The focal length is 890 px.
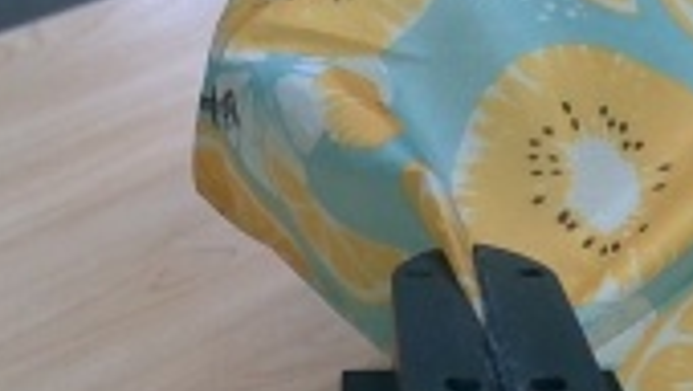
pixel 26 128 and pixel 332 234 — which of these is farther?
pixel 26 128

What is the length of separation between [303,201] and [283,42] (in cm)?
3.1

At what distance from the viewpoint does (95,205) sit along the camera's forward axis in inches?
12.98

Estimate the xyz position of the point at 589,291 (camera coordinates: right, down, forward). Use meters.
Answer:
(0.045, 0.018, 0.161)

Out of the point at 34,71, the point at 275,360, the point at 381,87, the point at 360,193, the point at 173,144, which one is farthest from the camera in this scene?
the point at 34,71

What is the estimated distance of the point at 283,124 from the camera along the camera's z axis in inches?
5.19

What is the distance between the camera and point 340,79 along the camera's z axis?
139mm

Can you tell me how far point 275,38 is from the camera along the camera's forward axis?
152mm

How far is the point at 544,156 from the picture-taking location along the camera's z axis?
167 millimetres

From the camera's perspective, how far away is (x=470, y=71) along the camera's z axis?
166mm

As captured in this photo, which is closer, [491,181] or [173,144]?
[491,181]

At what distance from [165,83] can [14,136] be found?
6.6cm

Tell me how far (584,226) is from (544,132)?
1.9cm

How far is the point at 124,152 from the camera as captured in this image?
35.2cm

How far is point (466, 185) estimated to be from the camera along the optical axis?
160 millimetres

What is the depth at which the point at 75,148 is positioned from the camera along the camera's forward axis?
1.163 feet

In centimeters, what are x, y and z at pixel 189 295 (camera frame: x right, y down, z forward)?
(-5.2, 3.4, 29.5)

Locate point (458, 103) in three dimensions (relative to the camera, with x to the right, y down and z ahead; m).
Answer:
(0.021, -0.017, 0.164)

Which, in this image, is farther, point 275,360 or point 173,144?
point 173,144

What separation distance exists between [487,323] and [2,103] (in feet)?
1.080

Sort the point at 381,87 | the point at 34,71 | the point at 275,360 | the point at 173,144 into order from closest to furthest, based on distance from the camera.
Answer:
the point at 381,87 < the point at 275,360 < the point at 173,144 < the point at 34,71

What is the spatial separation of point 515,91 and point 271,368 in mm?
138

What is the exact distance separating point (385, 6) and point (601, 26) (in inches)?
1.81
